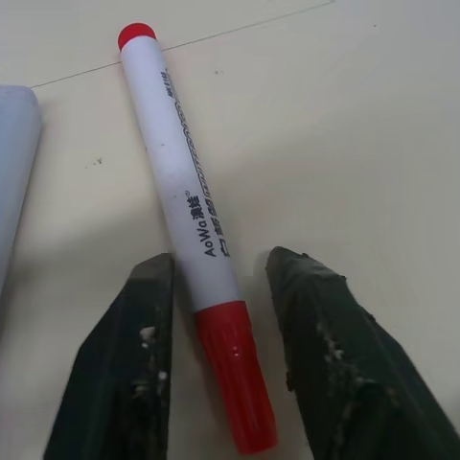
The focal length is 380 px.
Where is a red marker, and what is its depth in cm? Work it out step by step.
Pixel: (193, 219)
Edges: (173, 244), (221, 230)
Apparent size = √((221 - 173)² + (244 - 230)²) = 50 px
True size ≈ 1.3 cm
Distance = focal length · true size / apparent size = 380 · 1.3 / 50 = 9.9 cm
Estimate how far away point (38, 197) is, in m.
0.120
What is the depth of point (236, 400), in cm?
8.7
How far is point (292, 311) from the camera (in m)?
0.092
